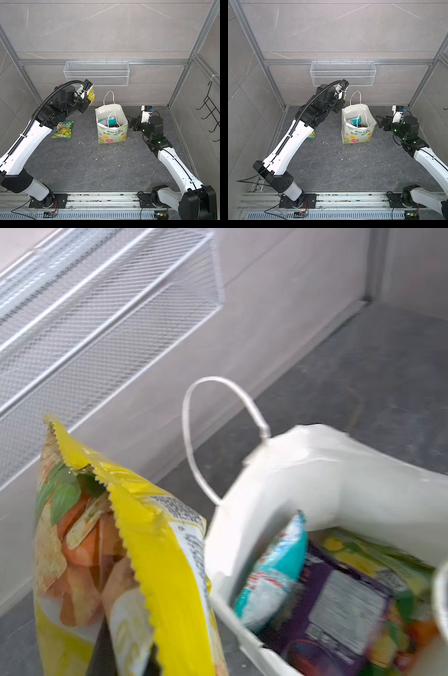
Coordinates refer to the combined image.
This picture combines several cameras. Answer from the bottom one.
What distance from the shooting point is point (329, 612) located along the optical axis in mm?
418

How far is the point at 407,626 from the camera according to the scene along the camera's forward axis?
416 mm

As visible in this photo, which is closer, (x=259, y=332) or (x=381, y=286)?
(x=259, y=332)

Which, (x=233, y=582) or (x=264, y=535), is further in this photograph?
(x=264, y=535)

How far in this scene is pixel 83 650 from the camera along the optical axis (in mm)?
83

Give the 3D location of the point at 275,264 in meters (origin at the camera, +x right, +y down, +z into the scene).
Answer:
(0.081, -0.302, 0.602)

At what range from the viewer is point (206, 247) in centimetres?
35.2

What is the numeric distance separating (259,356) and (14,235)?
491 mm

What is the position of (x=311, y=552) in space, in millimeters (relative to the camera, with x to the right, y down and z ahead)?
(100, 118, 470)

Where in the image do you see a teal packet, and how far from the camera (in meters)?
(273, 567), 0.391 meters

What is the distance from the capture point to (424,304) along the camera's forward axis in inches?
31.02

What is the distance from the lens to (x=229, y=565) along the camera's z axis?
1.032 ft

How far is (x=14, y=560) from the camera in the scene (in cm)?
53.2

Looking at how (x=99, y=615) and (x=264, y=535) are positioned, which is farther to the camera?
(x=264, y=535)

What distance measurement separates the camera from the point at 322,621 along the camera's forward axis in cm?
41.6

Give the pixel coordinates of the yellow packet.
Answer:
(146, 567)

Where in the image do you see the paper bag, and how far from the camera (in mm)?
(370, 475), 368 mm

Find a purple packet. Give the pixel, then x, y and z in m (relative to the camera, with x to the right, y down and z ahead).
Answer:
(329,618), at (0.105, 0.170, 0.414)

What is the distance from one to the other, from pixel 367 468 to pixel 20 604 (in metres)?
0.590

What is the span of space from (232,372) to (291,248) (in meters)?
0.214

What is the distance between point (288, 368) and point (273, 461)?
42.9 cm
